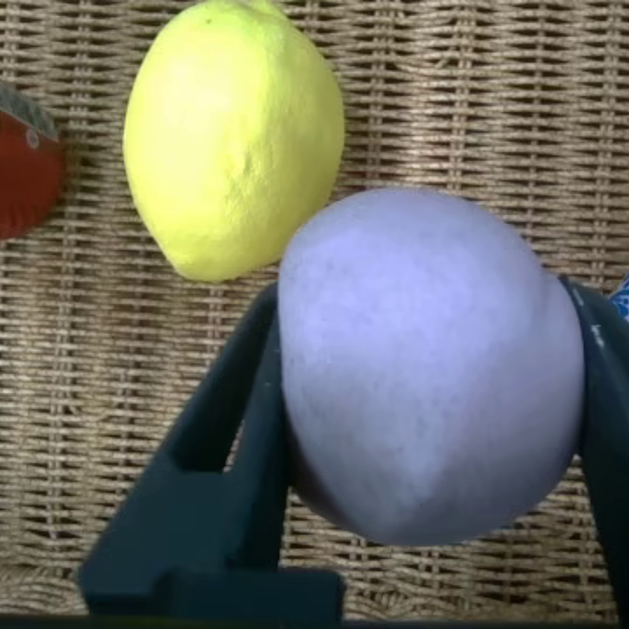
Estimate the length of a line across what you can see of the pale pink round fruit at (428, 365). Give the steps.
True span ≈ 5.6 cm
Opposite edges: (281, 373), (583, 357)
Span in the image = √((583 - 281)² + (373 - 357)²) = 302 px
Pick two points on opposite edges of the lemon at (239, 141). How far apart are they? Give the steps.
True span ≈ 6.5 cm
Opposite edges: (123, 141), (343, 141)
Span in the image = 343 - 123 = 220 px
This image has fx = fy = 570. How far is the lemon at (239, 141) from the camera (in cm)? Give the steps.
Distance from the camera = focal length · true span / span in the image = 570 · 6.5 / 220 = 16.8 cm
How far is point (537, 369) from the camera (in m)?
0.099
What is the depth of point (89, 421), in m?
0.212
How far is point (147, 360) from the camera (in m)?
0.213
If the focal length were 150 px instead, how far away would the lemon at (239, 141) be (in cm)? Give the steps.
Distance from the camera = focal length · true span / span in the image = 150 · 6.5 / 220 = 4.4 cm
